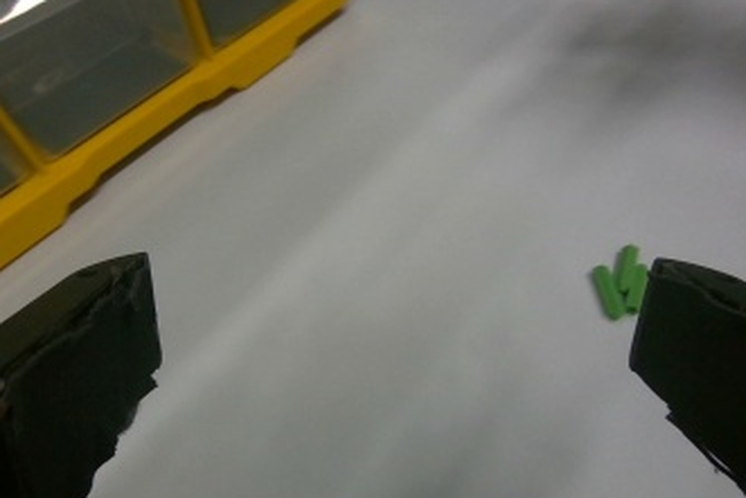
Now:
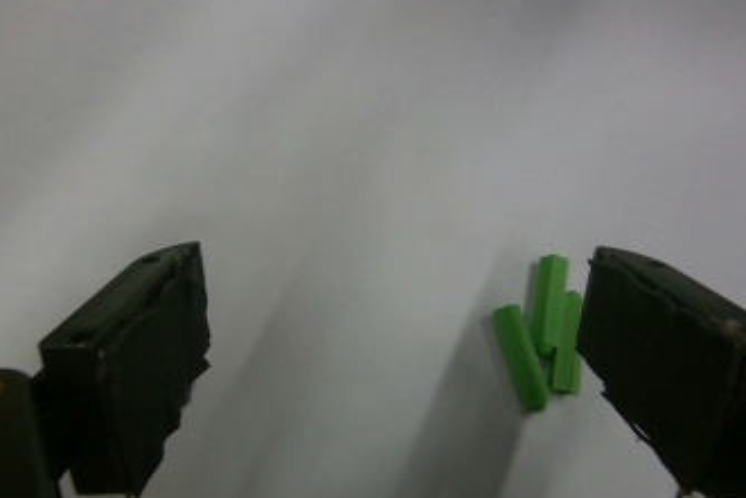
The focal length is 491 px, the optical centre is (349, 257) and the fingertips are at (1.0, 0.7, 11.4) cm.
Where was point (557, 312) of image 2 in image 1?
[631, 272]
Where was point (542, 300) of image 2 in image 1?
[621, 267]
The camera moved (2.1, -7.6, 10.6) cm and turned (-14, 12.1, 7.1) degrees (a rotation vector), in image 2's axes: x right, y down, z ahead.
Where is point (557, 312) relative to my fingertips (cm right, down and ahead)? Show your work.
Match in image 1: (631, 272)
Lens distortion: small
Corrected for the turn = (631, 272) rotated by (14, -12.1, -7.1) degrees = (505, 127)
Shift in y = 127 − 312 = -185 px
Pixels from centre = 127 − 257 = -130 px
Depth = (focal length × move down − pixels from centre × move ahead) ÷ shift = (491 × (-7.6) − (-130) × 10.6) ÷ (-185) = (-3731.6 − (-1378)) ÷ (-185) = -2353.6 ÷ (-185) = 12.7 cm
Right of the camera = (x − centre x) × depth ÷ focal length = (557 − 349) × 12.7 ÷ 491 = 5.4 cm
Down from the camera = (y − centre y) × depth ÷ focal length = (312 − 257) × 12.7 ÷ 491 = 1.4 cm
From the fingertips = (right, down, depth) − fingertips = (5.4, 1.4, 12.7) − (1.0, 0.7, 11.4) = (4.4, 0.7, 1.3) cm
If I closed now, would that point be between the fingertips? maybe
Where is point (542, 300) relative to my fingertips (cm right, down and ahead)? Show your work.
Match in image 1: (621, 267)
Lens distortion: small
Corrected for the turn = (621, 267) rotated by (14, -12.1, -7.1) degrees = (496, 123)
Shift in y = 123 − 300 = -177 px
Pixels from centre = 123 − 257 = -134 px
Depth = (focal length × move down − pixels from centre × move ahead) ÷ shift = (491 × (-7.6) − (-134) × 10.6) ÷ (-177) = (-3731.6 − (-1420.4)) ÷ (-177) = -2311.2 ÷ (-177) = 13.1 cm
Right of the camera = (x − centre x) × depth ÷ focal length = (542 − 349) × 13.1 ÷ 491 = 5.1 cm
Down from the camera = (y − centre y) × depth ÷ focal length = (300 − 257) × 13.1 ÷ 491 = 1.1 cm
From the fingertips = (right, down, depth) − fingertips = (5.1, 1.1, 13.1) − (1.0, 0.7, 11.4) = (4.1, 0.4, 1.7) cm
If I closed now, would that point be between the fingertips? no
